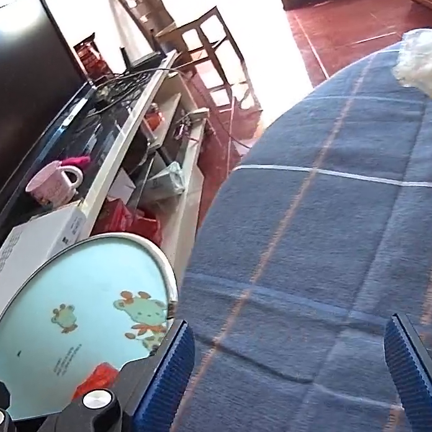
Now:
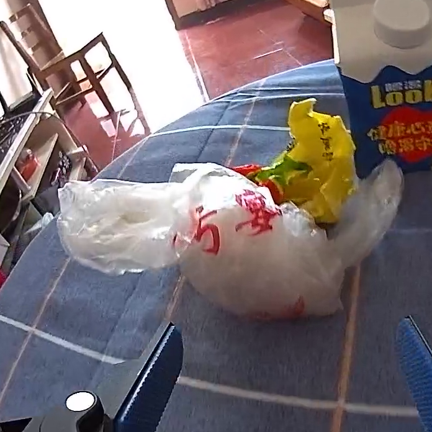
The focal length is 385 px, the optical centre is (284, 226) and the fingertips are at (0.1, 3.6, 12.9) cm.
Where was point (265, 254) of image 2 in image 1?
out of view
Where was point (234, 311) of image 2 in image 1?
out of view
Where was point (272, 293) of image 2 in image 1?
out of view
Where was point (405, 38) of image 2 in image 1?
out of view
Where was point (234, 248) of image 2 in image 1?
out of view
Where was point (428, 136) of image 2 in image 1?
out of view
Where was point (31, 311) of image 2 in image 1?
[307, 158]
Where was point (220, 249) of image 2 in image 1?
out of view
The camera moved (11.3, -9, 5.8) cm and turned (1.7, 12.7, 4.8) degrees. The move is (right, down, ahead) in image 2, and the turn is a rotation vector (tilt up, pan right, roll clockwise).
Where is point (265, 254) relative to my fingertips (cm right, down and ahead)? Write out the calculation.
In image 1: out of view, so can't triangulate
Depth by eye ~ 14.4 cm
Right of the camera = (x - centre x) * depth / focal length = (265 - 284) * 14.4 / 385 = -0.7 cm
Down from the camera = (y - centre y) * depth / focal length = (254 - 226) * 14.4 / 385 = 1.0 cm
From the fingertips = (right, down, depth) - fingertips = (-0.7, 1.0, 14.4) - (0.1, 3.6, 12.9) = (-0.8, -2.6, 1.5) cm
Between the fingers? no
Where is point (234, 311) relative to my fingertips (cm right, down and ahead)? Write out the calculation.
In image 1: out of view, so can't triangulate
Depth by eye ~ 15.8 cm
Right of the camera = (x - centre x) * depth / focal length = (234 - 284) * 15.8 / 385 = -2.1 cm
Down from the camera = (y - centre y) * depth / focal length = (311 - 226) * 15.8 / 385 = 3.5 cm
From the fingertips = (right, down, depth) - fingertips = (-2.1, 3.5, 15.8) - (0.1, 3.6, 12.9) = (-2.2, -0.1, 2.9) cm
Between the fingers? no
